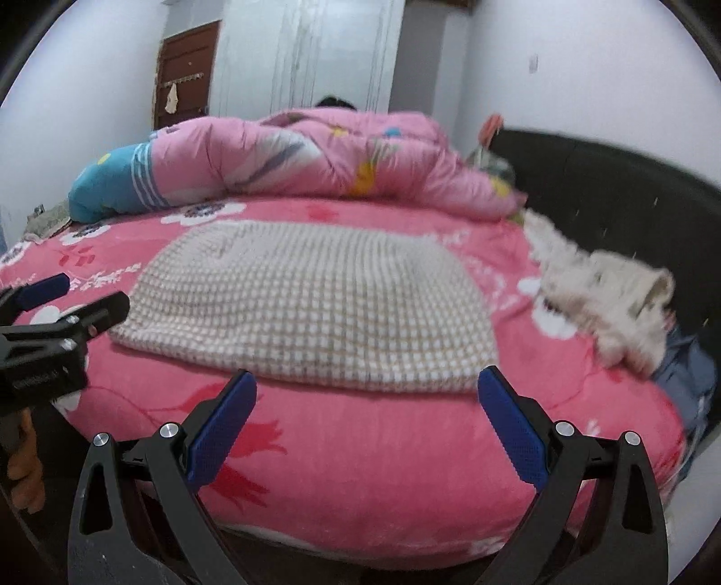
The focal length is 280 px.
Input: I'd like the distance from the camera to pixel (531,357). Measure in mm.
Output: 297
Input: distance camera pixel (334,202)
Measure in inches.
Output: 29.6
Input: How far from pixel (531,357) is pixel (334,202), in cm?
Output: 64.6
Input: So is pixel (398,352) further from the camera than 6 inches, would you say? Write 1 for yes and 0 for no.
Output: 1
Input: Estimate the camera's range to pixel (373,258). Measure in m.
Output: 0.348
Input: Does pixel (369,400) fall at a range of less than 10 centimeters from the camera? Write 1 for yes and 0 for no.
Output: 0
